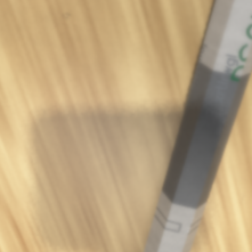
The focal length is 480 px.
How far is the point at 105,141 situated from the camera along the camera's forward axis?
4.11 inches

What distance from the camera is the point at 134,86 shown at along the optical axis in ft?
0.325

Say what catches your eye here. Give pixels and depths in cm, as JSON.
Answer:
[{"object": "pencil", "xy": [203, 136], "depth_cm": 9.2}]

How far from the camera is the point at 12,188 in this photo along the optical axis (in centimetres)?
11.2

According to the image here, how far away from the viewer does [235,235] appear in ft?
0.361

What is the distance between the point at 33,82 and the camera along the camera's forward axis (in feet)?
0.331

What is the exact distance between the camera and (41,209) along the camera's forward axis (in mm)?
113
